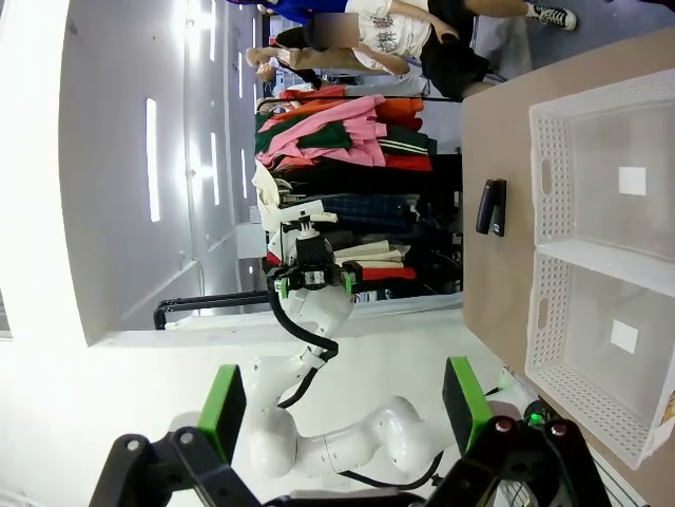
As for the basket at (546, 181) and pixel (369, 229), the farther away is pixel (369, 229).
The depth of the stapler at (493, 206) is seventy-three centimetres.
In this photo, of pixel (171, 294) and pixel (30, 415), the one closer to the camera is pixel (30, 415).
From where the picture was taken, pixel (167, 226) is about three hundred twenty-six centimetres away.
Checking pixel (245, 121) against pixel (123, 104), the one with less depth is pixel (123, 104).
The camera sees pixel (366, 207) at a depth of one hundred eighty-eight centimetres.
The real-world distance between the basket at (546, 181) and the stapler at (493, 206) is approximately twenty-three centimetres.
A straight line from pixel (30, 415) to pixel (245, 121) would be five hundred fifty-one centimetres long.
